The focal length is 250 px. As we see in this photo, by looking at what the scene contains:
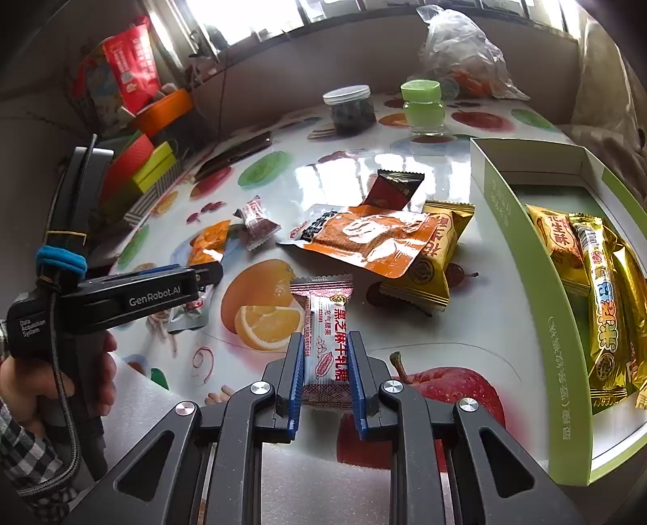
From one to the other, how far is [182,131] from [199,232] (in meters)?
0.521

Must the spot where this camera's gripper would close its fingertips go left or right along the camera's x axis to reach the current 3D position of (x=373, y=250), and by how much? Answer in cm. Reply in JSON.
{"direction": "right", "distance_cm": 2.8}

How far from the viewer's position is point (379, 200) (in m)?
0.168

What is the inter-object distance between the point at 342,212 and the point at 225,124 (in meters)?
0.614

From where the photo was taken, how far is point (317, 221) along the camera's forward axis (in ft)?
0.630

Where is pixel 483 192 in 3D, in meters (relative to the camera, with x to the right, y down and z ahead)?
(0.130, -0.067, 0.162)

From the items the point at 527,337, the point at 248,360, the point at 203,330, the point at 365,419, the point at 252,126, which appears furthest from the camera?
the point at 252,126

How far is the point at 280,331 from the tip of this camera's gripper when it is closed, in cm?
3.5

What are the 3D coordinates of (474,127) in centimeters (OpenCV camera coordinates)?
(20.0, -19.5, 24.1)

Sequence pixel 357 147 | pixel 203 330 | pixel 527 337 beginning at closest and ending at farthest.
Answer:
pixel 527 337
pixel 203 330
pixel 357 147

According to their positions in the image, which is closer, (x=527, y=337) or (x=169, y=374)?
(x=527, y=337)

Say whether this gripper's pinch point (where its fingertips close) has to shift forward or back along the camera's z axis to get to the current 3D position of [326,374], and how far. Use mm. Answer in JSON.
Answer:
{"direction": "back", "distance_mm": 27}

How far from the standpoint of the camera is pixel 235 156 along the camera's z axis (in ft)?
1.269

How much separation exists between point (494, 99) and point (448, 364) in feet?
1.625

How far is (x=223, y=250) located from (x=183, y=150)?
56.8 centimetres

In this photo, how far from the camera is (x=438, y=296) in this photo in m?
0.120

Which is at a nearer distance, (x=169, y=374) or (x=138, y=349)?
(x=169, y=374)

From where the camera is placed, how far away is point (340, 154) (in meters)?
0.275

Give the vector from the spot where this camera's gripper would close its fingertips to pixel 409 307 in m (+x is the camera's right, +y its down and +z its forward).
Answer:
(0.048, -0.018, 0.005)

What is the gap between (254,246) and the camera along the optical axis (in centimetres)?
20.2

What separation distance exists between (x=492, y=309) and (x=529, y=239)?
45mm

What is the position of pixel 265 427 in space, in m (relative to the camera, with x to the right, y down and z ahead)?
(-0.017, 0.046, 0.064)

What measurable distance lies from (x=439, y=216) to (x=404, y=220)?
23 mm

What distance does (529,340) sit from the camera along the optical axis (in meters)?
0.095

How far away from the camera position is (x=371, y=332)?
5.24 inches

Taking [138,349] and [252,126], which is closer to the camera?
[138,349]

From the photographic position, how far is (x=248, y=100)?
0.525 m
